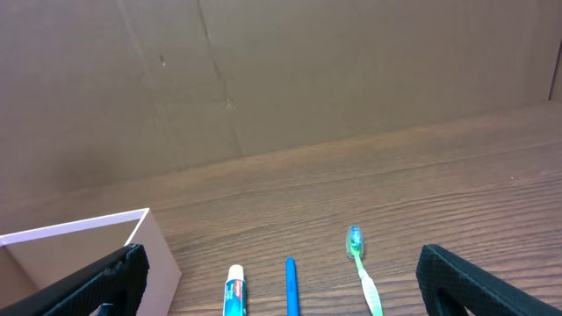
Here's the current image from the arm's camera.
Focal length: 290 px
Turning the picture a quarter turn counterclockwise, is the toothpaste tube at <234, 286> then below or above the green toothbrush at <354, 240>?
Below.

Pushing the green toothbrush at <354, 240> over toward the toothpaste tube at <234, 286>: right or left, camera view?
Left.

